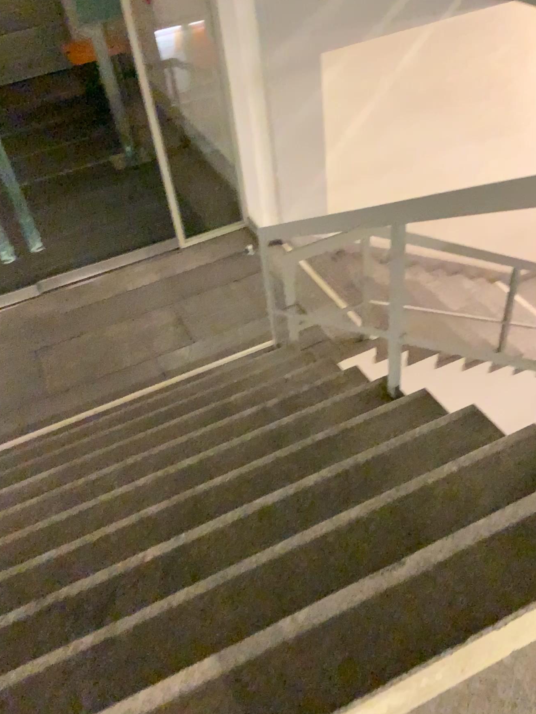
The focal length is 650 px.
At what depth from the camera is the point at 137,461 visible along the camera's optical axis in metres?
3.01

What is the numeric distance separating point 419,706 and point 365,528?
0.70m

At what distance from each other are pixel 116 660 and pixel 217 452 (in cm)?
122

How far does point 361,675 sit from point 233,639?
1.29 feet

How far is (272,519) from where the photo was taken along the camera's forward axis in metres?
2.09

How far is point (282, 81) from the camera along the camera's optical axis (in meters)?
4.83

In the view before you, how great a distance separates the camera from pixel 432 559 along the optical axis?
5.20ft

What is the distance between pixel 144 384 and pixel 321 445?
2.13m

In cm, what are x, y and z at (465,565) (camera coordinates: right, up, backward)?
(48, -50, -156)

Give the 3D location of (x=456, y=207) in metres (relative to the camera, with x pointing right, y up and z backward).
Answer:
(0.54, 0.43, -1.86)

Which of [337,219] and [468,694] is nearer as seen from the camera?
[468,694]

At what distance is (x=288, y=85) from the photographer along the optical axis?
192 inches

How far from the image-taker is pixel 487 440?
2.20 meters

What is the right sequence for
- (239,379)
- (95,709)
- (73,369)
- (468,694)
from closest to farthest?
(468,694) < (95,709) < (239,379) < (73,369)

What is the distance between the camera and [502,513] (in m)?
1.66

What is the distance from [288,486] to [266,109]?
3535mm

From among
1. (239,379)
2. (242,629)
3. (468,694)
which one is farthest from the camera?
(239,379)

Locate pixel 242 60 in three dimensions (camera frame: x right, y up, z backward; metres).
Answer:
(-0.18, 2.13, -4.68)

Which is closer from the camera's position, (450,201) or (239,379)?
(450,201)

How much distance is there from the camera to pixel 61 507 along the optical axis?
2751 millimetres

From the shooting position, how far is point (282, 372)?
12.4 ft

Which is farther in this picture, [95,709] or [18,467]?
[18,467]

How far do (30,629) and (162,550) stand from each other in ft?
1.44
